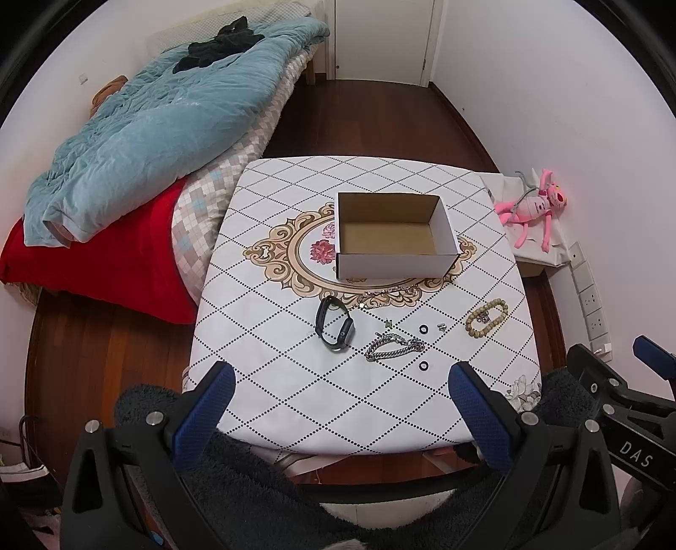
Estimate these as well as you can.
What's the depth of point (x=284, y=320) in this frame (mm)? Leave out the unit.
371

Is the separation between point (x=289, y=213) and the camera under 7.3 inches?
no

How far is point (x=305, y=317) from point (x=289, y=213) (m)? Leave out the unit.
0.204

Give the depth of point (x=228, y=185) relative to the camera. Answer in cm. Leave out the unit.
51.0

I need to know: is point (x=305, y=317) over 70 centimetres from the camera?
no

